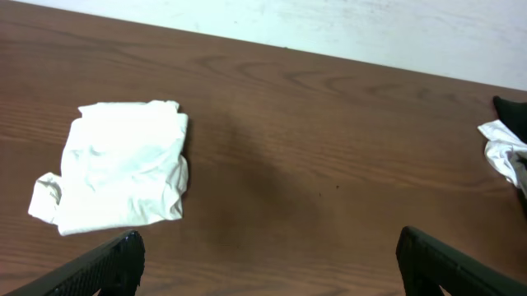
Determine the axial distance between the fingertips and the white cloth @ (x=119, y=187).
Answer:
The white cloth @ (x=119, y=187): 8.6 inches.
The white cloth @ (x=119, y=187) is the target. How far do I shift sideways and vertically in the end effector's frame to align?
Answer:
It's 7.5 inches left and 5.0 inches down in the gripper's frame.
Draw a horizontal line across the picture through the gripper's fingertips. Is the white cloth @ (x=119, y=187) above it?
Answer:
Yes.
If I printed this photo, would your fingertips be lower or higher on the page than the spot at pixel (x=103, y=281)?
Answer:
In the photo, the fingertips appear higher than the spot at pixel (x=103, y=281).
